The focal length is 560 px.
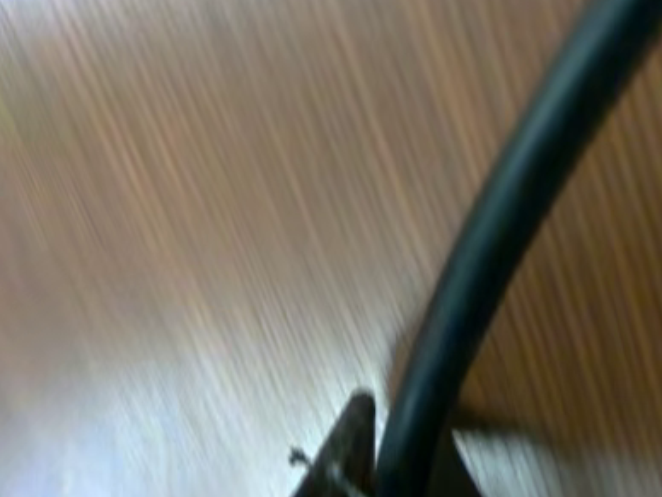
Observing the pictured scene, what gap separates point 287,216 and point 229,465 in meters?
0.063

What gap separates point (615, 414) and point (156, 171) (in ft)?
0.301

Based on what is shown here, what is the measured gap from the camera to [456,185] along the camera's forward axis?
82 millimetres

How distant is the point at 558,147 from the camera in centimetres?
6.9

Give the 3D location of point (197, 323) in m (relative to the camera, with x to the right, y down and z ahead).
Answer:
(-0.027, 0.015, 0.119)

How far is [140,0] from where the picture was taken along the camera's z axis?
0.331 feet

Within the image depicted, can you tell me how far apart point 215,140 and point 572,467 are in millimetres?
82

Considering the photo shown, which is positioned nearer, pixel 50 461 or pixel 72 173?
pixel 72 173

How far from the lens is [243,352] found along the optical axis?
0.114m

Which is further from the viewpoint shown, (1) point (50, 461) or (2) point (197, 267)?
(1) point (50, 461)

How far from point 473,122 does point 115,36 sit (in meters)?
0.070

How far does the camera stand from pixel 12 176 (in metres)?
0.134

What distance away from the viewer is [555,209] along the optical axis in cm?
7.4

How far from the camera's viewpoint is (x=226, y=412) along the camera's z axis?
0.402 feet

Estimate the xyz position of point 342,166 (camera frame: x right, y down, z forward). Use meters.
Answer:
(0.002, -0.013, 0.090)

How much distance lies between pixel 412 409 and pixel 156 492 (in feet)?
0.292

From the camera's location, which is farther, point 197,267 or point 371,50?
point 197,267

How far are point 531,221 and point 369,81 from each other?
3.2 centimetres

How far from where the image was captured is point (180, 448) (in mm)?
135

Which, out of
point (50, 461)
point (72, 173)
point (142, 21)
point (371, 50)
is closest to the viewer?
point (371, 50)

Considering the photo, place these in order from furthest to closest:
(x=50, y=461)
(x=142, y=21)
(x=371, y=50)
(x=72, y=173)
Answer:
(x=50, y=461)
(x=72, y=173)
(x=142, y=21)
(x=371, y=50)

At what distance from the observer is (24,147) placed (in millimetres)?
129

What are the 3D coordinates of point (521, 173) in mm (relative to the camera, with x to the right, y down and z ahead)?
(26, -10, 72)
